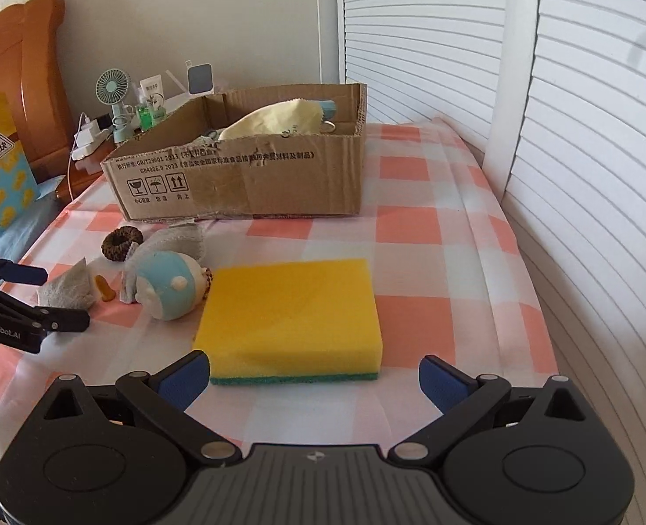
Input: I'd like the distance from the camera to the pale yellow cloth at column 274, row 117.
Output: The estimated depth of the pale yellow cloth at column 274, row 117 from the camera is 33.0 cm.
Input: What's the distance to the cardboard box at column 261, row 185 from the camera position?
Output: The z-distance from the camera to the cardboard box at column 261, row 185 is 27.1 cm.
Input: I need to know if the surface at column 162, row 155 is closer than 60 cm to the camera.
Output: Yes.
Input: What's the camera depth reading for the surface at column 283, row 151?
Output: From the viewpoint of this photo, the surface at column 283, row 151 is 24.7 cm away.
